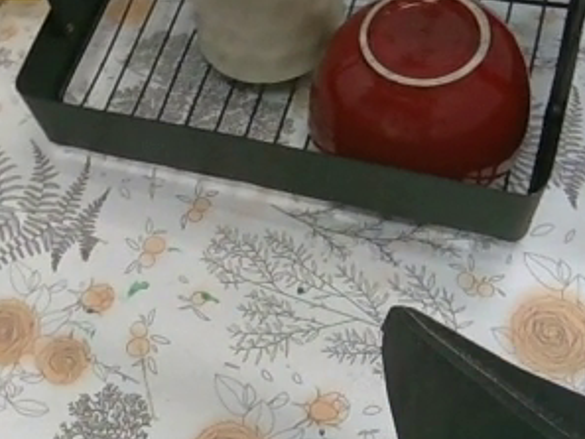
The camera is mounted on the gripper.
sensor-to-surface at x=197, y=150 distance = 41.3 cm
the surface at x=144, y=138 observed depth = 41.6 cm
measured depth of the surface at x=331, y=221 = 43.9 cm
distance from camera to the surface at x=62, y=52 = 45.1 cm
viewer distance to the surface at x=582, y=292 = 41.3 cm
